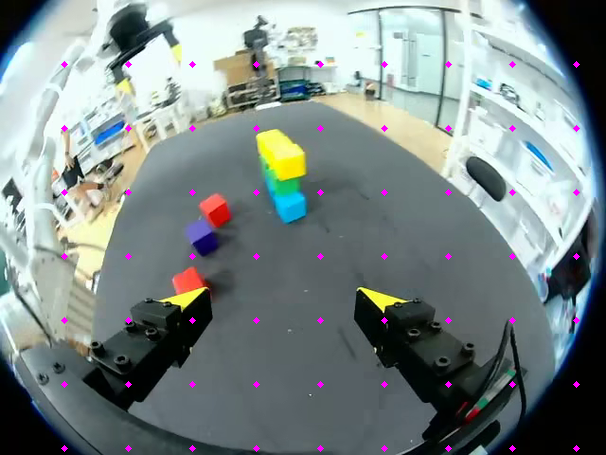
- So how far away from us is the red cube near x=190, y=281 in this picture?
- 17.9 centimeters
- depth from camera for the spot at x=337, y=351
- 15.1 centimeters
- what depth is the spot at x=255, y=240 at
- 25.0 centimeters
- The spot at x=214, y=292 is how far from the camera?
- 20.3 centimeters
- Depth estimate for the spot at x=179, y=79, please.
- 261.6 centimeters
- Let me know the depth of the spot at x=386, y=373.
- 12.7 centimeters
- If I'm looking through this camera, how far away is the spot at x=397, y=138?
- 207.1 centimeters
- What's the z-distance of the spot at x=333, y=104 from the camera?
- 311.2 centimeters
